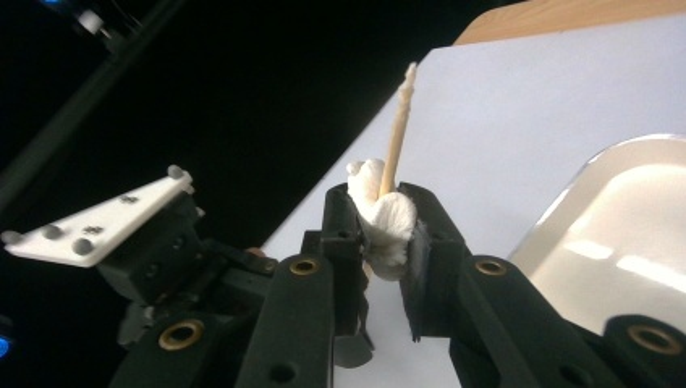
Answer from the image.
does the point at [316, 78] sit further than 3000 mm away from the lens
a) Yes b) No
b)
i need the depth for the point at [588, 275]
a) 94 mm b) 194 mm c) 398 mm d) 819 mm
b)
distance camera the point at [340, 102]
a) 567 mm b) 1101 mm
b)
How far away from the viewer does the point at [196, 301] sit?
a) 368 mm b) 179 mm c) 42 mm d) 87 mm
b)
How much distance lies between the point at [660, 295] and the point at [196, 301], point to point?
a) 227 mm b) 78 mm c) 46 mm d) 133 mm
a)
